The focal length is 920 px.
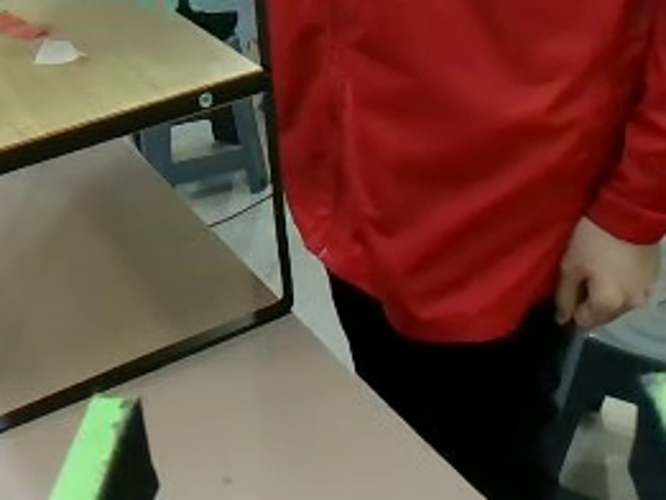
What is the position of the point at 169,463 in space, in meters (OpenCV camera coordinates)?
(-0.085, 0.113, 0.470)

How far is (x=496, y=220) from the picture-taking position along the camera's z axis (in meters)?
0.591

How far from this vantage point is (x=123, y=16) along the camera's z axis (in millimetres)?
559

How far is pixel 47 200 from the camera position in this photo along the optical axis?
2.284ft

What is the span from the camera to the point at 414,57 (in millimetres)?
558

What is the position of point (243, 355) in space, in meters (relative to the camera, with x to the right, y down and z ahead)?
(-0.053, 0.063, 0.539)

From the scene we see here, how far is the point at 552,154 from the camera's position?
55.7 centimetres

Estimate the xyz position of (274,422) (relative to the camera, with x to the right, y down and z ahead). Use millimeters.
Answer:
(-32, 94, 492)

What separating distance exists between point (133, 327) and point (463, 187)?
0.747 ft

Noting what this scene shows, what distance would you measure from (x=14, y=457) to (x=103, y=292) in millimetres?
154

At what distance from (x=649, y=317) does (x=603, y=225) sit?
0.724 metres

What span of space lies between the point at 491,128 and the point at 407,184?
7.9 cm

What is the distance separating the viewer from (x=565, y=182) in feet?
1.869

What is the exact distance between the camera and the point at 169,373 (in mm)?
528

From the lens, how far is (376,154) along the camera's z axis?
610mm

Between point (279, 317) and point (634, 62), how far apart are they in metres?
0.270

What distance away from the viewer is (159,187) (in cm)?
70.8
